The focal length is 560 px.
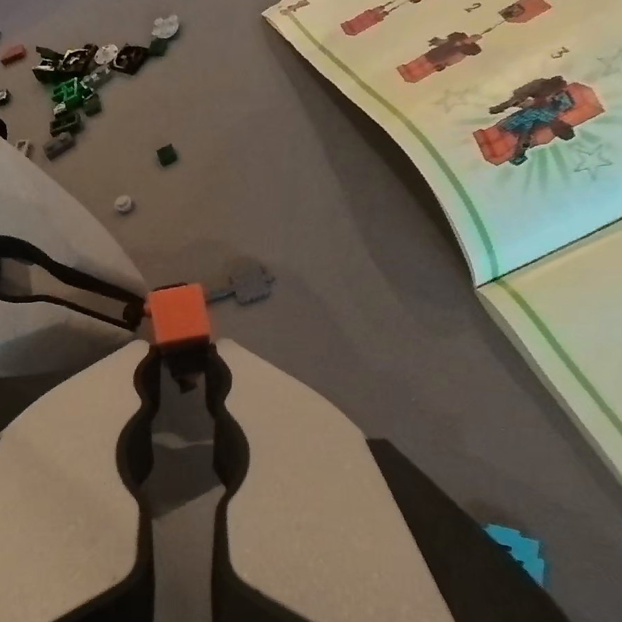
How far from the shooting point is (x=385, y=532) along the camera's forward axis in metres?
0.079

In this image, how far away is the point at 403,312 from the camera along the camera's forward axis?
0.212m

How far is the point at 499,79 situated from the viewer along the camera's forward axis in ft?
0.734

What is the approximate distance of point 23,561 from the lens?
2.47 inches

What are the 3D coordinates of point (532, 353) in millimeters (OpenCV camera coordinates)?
(65, 16, 195)

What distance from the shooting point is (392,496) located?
0.086 m

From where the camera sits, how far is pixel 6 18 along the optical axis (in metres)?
0.339

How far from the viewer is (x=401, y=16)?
26.5 centimetres

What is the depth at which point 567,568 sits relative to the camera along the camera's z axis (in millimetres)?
167

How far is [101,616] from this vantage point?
0.059 meters
